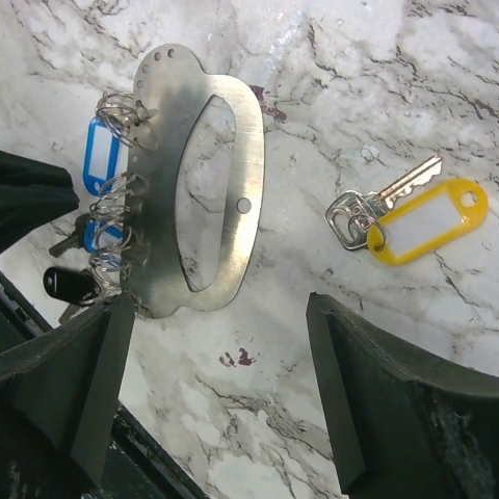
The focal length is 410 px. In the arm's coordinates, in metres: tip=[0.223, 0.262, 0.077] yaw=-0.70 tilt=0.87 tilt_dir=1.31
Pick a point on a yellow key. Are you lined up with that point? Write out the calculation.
Yellow key: at (452, 208)
Where the gripper would land if lowered vertically: (279, 278)
Offset right in the image ≈ 0.076 m
Offset up in the image ≈ 0.034 m
Image right, in the arm's axes = (cos(yaw), sin(yaw)) = (cos(-0.70), sin(-0.70)) = (0.765, -0.644)
Image up, in the arm's axes = (-sin(yaw), cos(yaw)) = (0.644, 0.765)
Move = offset right × image right + offset up × image up = 0.076 × (0.765, -0.644) + 0.034 × (0.644, 0.765) = (0.080, -0.023) m
New position = tip + move = (0.223, 0.262) + (0.080, -0.023) = (0.303, 0.239) m
Distance to move = √(0.080² + (-0.023)²) = 0.083 m
Lined up (within 0.02 m)? 0.083 ≥ 0.02, so no
